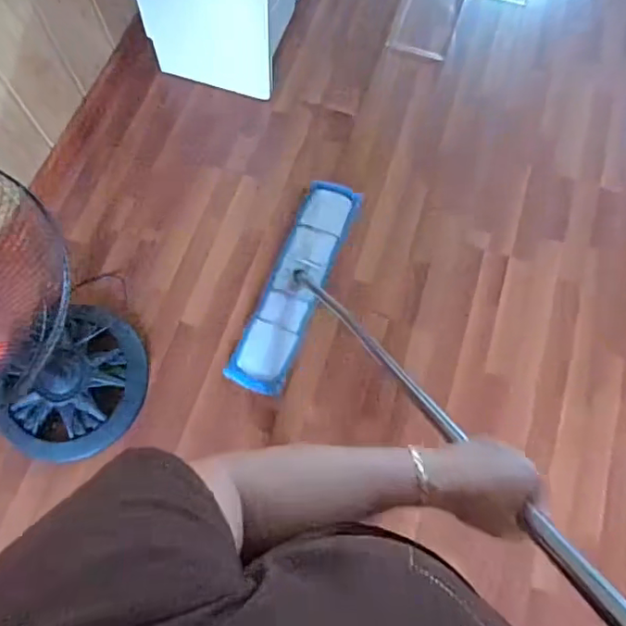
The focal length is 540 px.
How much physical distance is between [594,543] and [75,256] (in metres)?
1.433

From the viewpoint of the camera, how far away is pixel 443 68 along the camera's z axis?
5.470ft

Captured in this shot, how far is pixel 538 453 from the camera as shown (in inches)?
52.42

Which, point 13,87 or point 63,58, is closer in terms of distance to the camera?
point 13,87

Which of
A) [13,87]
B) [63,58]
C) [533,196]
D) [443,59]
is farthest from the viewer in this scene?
[443,59]

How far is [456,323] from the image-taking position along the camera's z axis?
1422mm

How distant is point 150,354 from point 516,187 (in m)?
1.096

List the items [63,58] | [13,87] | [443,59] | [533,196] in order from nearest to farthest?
1. [13,87]
2. [63,58]
3. [533,196]
4. [443,59]

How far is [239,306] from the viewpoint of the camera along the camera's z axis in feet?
4.656

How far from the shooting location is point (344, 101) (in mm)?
1681

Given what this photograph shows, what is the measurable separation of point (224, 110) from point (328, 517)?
144.9 cm

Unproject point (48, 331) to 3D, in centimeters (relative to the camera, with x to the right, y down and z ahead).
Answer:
(-61.3, 4.1, 120.7)

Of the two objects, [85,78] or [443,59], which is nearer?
[85,78]

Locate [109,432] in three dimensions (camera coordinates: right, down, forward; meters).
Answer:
(-0.504, 0.294, 1.313)

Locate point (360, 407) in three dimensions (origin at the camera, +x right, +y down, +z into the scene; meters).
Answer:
(0.111, 0.232, 1.367)

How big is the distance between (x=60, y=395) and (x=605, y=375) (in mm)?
1324

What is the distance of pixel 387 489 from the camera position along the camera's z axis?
1.475 ft

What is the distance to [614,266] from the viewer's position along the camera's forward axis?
1493mm

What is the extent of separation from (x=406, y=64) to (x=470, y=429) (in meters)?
1.116

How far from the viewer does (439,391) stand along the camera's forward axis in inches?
54.12

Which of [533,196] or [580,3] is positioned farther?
[580,3]

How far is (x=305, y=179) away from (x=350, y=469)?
122.1 cm

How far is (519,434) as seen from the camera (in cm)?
134.0
